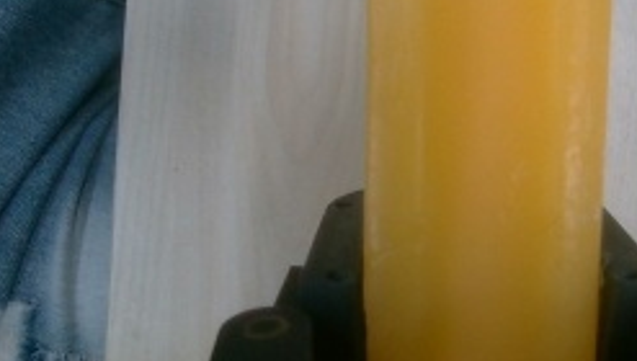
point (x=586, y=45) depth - 6.0 cm
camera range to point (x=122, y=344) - 21.1 cm
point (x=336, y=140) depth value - 19.1 cm
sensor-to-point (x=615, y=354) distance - 6.6 cm
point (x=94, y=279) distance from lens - 25.9 cm
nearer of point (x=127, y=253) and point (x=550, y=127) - point (x=550, y=127)
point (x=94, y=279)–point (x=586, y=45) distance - 24.3 cm
